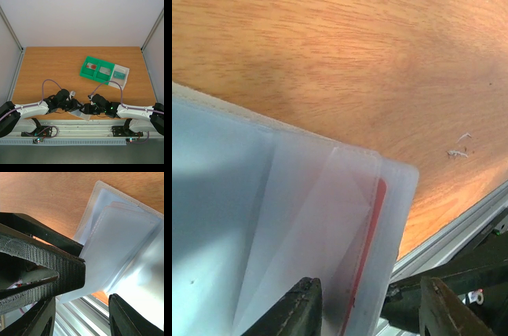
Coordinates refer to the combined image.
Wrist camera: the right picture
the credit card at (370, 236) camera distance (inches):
4
